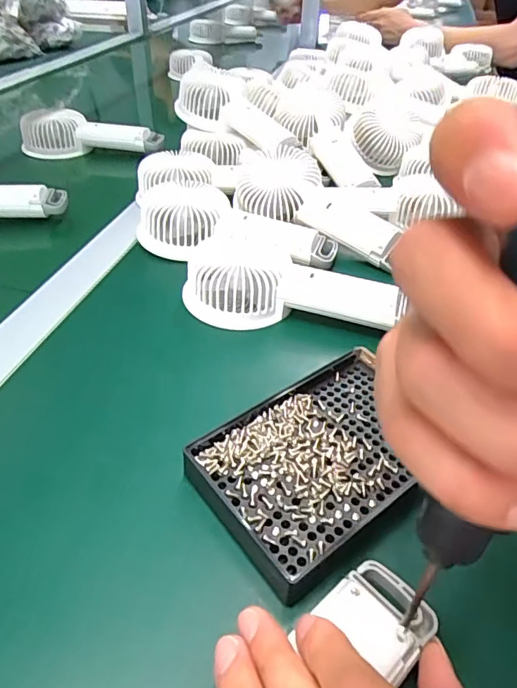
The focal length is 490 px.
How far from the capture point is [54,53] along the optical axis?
96.1 centimetres

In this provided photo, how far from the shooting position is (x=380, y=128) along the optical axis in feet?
1.828

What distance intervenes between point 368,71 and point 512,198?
0.685 meters

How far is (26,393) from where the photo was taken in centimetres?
30.4

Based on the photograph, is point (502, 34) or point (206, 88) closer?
point (206, 88)

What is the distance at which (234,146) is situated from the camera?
21.56 inches

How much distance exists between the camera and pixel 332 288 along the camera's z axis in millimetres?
365

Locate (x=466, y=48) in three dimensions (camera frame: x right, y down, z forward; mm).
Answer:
(415, -589, 968)

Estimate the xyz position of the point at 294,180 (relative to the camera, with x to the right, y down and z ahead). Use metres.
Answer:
(0.033, -0.151, 0.447)

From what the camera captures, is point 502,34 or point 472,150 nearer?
point 472,150

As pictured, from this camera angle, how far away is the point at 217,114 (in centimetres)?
54.9

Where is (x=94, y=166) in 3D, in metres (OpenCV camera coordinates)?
(-0.212, -0.230, 0.628)

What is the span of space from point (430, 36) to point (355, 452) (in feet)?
3.117

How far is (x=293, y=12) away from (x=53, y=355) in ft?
3.558

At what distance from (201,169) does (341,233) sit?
6.63 inches

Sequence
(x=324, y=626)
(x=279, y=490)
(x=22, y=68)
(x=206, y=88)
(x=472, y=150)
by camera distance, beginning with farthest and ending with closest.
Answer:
1. (x=22, y=68)
2. (x=206, y=88)
3. (x=279, y=490)
4. (x=324, y=626)
5. (x=472, y=150)

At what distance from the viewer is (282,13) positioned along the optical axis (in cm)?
110.7

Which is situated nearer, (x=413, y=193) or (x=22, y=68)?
(x=413, y=193)

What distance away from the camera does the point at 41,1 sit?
36.98 inches

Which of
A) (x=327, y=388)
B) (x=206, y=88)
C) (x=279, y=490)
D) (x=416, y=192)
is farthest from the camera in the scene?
(x=206, y=88)

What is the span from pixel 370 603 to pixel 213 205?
34.6 centimetres

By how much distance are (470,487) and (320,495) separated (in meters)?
0.137

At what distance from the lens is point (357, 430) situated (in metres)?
0.280
